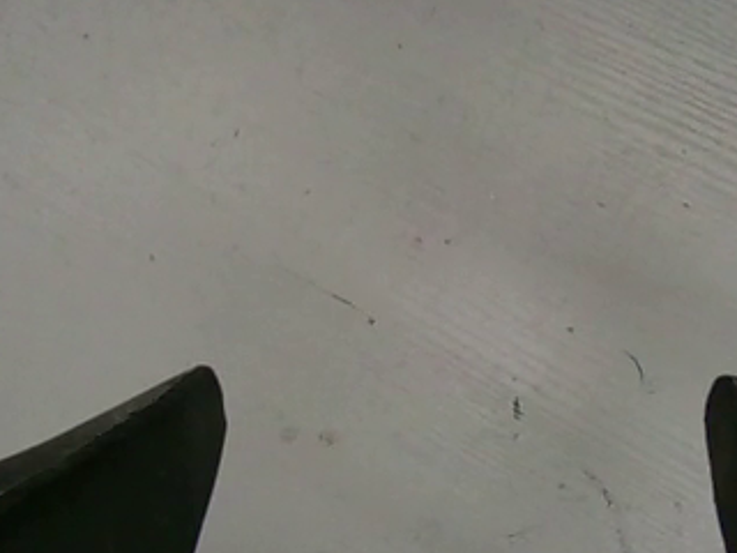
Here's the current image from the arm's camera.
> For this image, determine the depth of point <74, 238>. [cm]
37.1
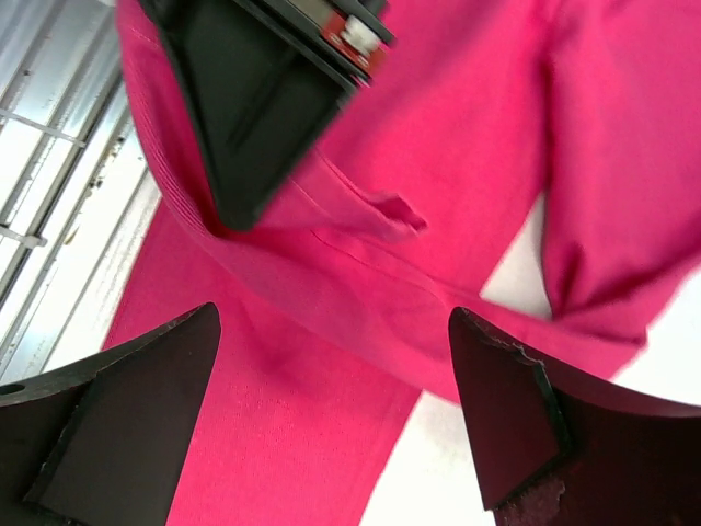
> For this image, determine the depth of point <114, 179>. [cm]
28.4
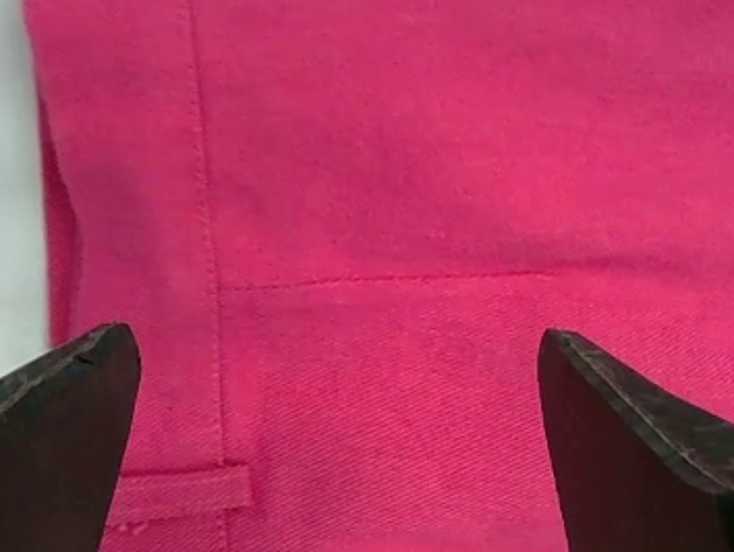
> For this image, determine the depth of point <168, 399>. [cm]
23.4
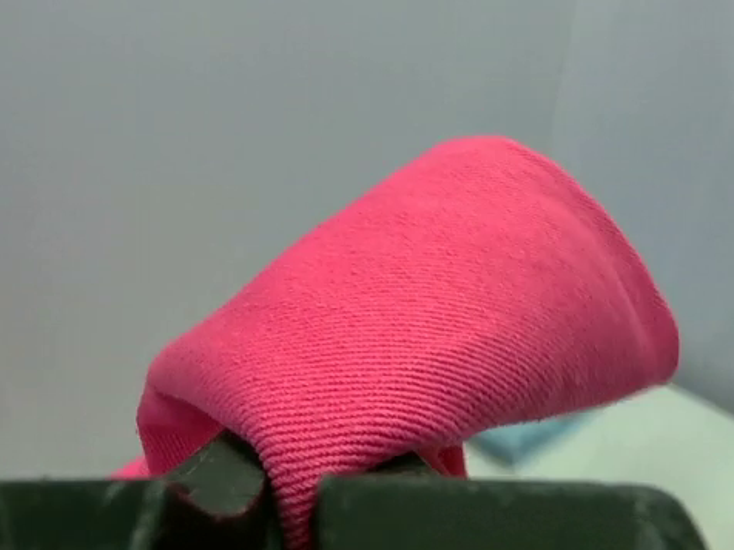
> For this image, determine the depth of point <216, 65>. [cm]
55.9
